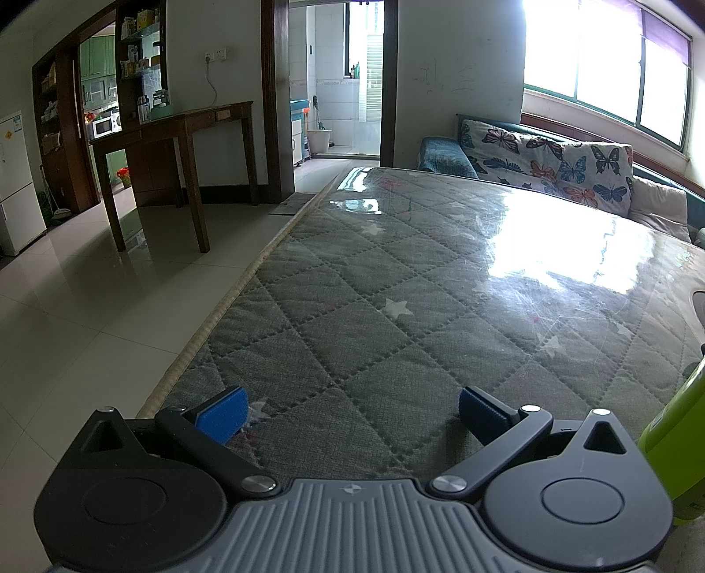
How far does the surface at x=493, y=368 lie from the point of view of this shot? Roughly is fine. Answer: The depth is 16 centimeters.
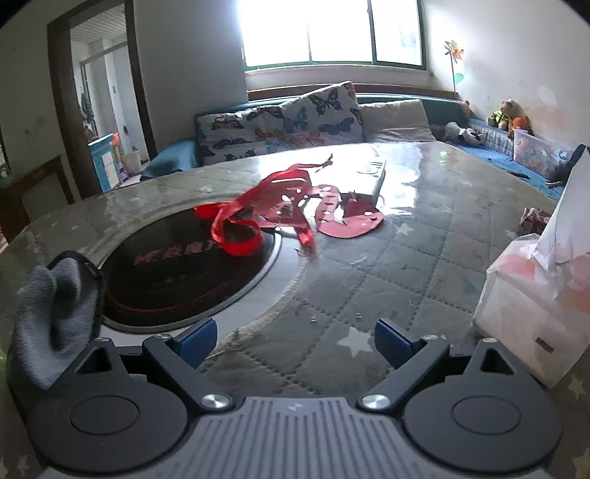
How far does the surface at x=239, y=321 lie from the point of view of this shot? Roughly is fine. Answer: The depth is 19 centimeters.
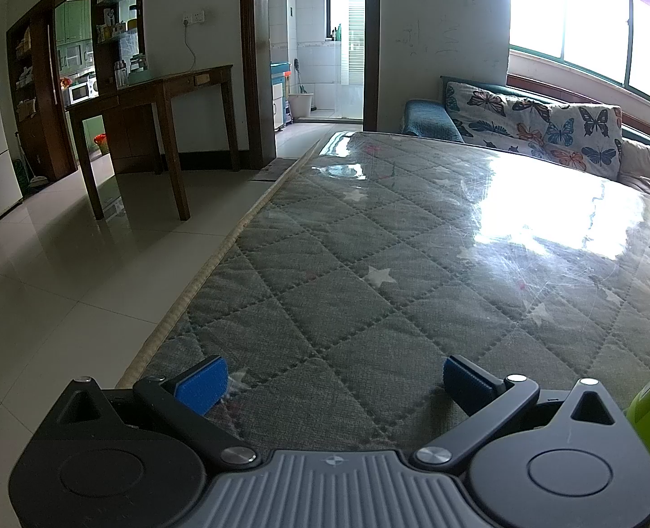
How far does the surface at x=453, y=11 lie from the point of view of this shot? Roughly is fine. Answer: The depth is 132 centimeters.
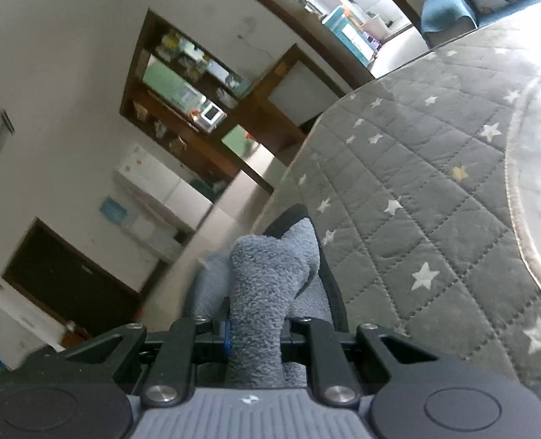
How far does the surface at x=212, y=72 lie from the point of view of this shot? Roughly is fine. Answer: The depth is 279 centimeters.
